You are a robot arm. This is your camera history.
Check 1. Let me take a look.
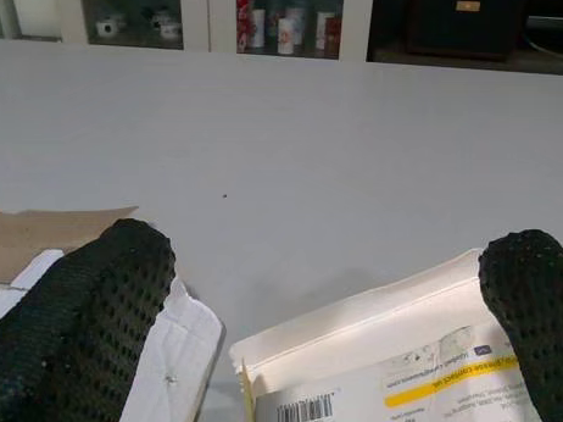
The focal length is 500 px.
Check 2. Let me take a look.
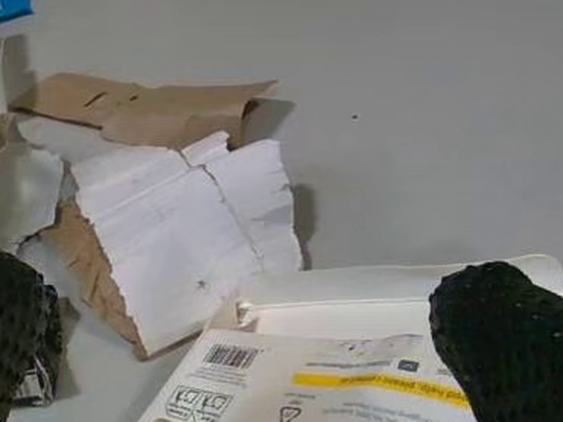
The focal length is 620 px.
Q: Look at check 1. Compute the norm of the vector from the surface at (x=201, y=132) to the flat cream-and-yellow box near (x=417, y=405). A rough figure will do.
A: 0.33 m.
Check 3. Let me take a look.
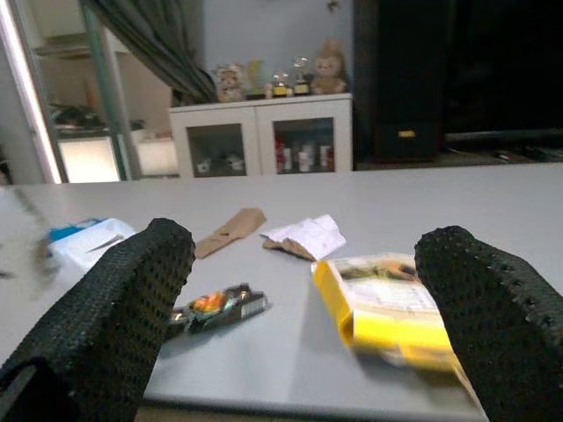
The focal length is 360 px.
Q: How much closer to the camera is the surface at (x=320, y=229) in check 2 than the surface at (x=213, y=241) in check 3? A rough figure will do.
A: 0.30 m.
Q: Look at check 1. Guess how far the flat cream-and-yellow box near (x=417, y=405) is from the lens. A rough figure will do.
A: 0.12 m.
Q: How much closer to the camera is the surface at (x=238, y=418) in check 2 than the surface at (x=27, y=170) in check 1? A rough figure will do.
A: 0.19 m.
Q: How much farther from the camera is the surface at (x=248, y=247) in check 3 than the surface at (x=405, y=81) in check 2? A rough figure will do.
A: 0.19 m.
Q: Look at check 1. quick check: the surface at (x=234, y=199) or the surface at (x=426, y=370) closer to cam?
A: The surface at (x=426, y=370).
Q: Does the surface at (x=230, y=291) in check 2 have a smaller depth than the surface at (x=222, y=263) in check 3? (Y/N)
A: Y.
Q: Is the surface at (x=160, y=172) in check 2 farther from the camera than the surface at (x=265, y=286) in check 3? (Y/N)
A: N.
